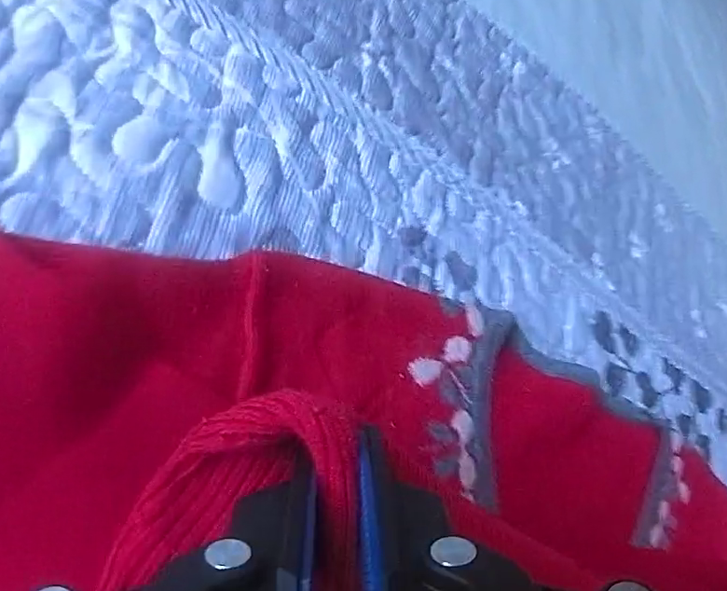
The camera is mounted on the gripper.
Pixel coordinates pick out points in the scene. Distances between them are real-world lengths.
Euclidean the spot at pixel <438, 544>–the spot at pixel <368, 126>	21.0 cm
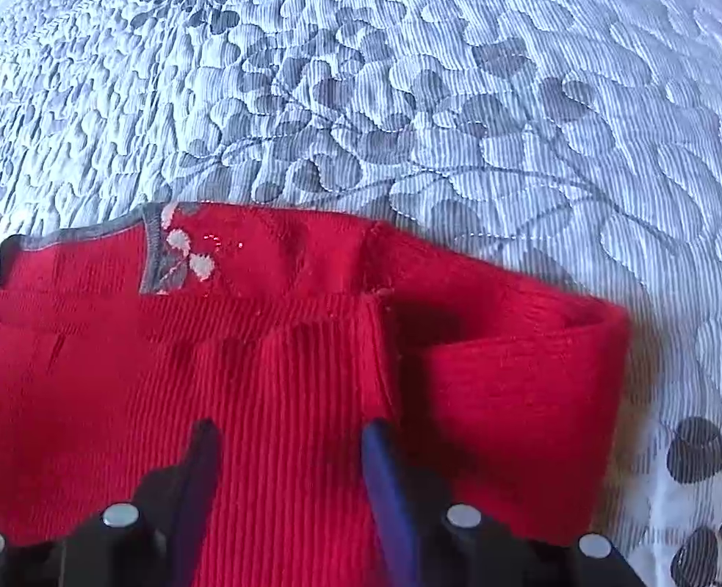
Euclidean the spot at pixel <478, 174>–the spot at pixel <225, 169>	12.2 cm
